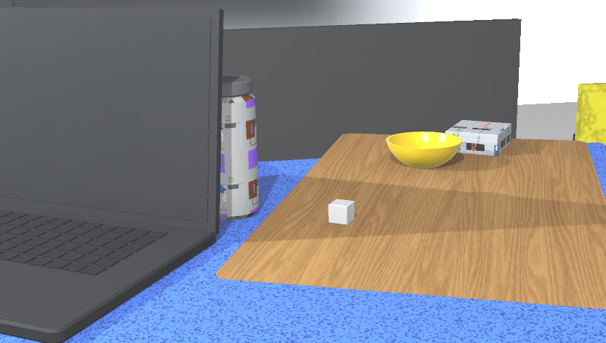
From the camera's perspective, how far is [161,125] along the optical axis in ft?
2.613

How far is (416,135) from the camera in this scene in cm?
109.2

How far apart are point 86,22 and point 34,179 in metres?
0.179

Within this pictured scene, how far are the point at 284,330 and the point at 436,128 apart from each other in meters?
0.901

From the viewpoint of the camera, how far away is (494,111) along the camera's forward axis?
57.39 inches

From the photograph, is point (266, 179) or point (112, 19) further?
point (266, 179)

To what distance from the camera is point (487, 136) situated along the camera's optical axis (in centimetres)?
108.3

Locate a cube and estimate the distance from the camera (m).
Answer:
[341, 211], 0.830 m

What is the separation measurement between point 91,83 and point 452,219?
1.283 feet

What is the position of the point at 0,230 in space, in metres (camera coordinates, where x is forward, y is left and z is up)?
(0.802, 0.296, -0.058)

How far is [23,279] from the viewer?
682mm

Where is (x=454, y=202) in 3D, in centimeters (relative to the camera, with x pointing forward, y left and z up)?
(89.6, -16.5, -3.4)

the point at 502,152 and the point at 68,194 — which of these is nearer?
the point at 68,194

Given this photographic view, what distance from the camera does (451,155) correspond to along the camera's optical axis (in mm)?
1025

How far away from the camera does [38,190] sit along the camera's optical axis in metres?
0.868

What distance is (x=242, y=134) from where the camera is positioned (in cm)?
83.2

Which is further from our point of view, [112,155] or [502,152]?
[502,152]

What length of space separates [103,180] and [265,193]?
0.647 ft
